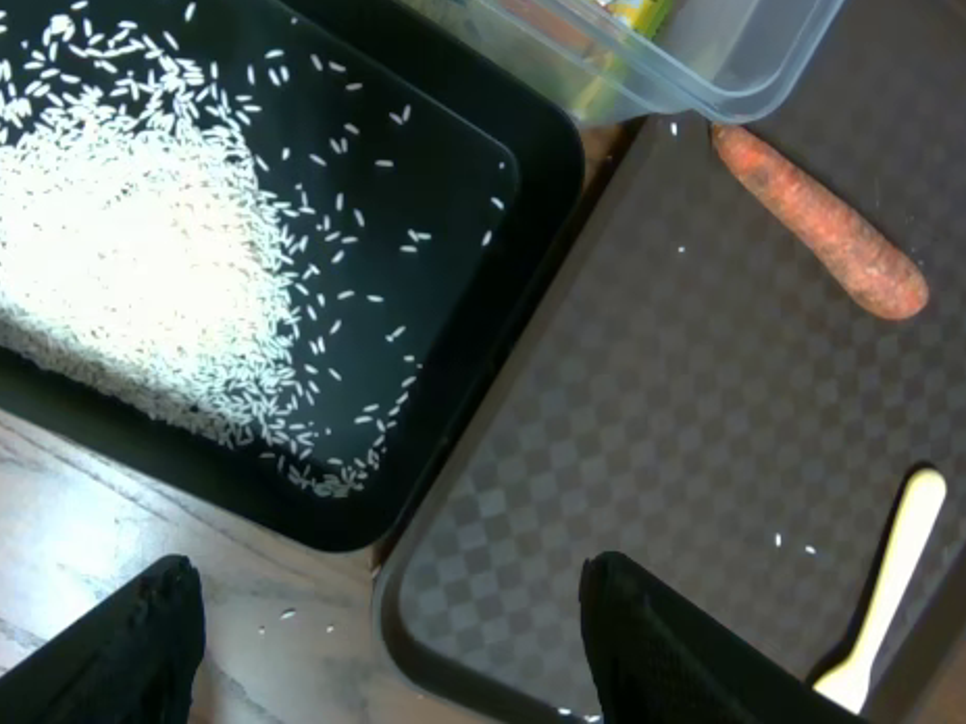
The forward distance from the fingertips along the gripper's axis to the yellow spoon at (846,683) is 16.6 centimetres.
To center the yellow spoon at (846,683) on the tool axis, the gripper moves 24.0 centimetres right and 23.6 centimetres down.
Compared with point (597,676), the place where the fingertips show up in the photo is higher.
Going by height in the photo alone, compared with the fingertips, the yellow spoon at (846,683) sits lower.
